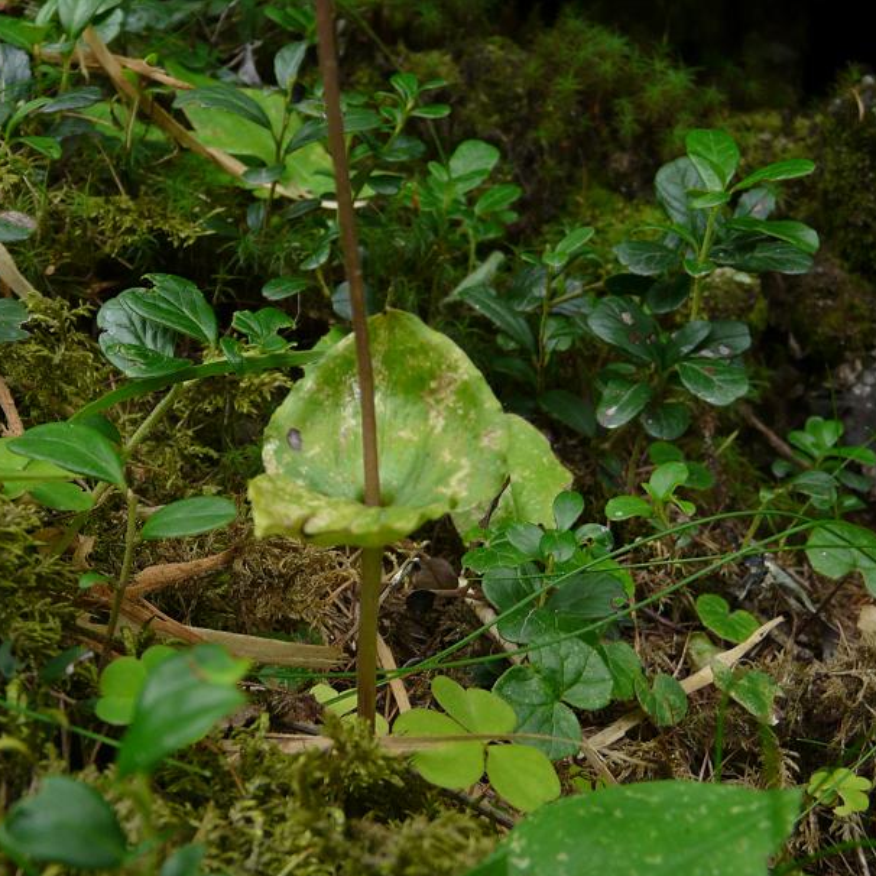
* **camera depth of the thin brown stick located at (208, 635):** 13 inches
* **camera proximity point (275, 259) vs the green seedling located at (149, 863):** The green seedling located at (149, 863)
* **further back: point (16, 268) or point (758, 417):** Point (758, 417)
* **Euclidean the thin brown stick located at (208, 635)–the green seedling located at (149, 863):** 4 inches
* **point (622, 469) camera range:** 17 inches
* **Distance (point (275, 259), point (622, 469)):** 5 inches
